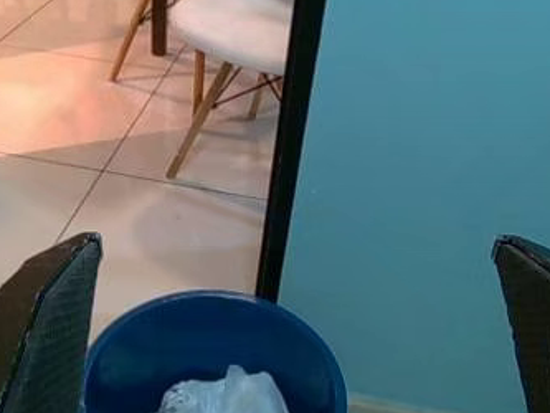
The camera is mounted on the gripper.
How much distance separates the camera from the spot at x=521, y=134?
I'd say 730 mm.
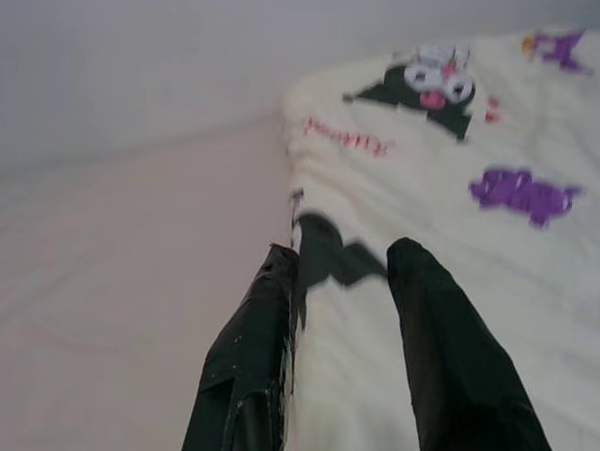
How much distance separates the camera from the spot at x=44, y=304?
I'd say 538 mm.
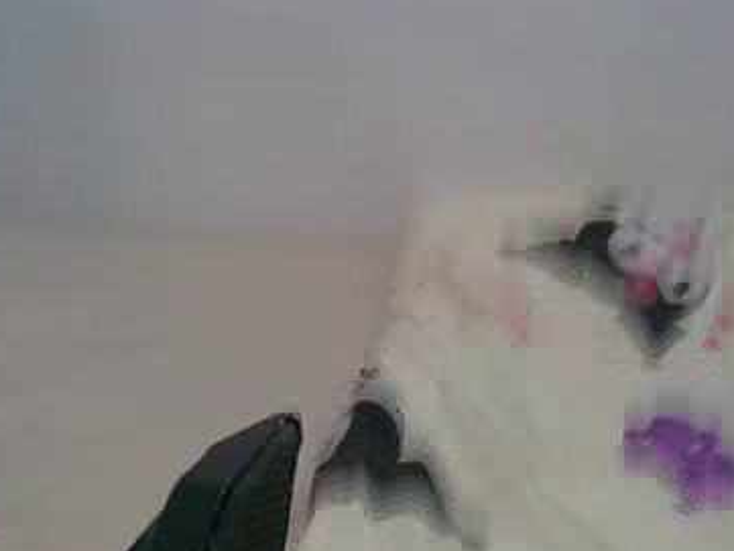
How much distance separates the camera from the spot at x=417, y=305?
I'd say 743 mm.
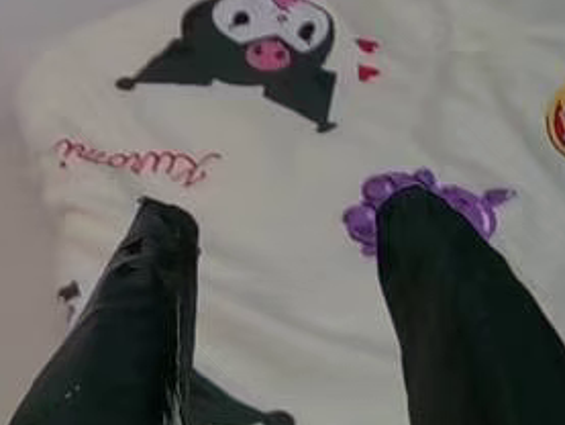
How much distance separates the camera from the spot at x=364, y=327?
I'd say 542 mm.
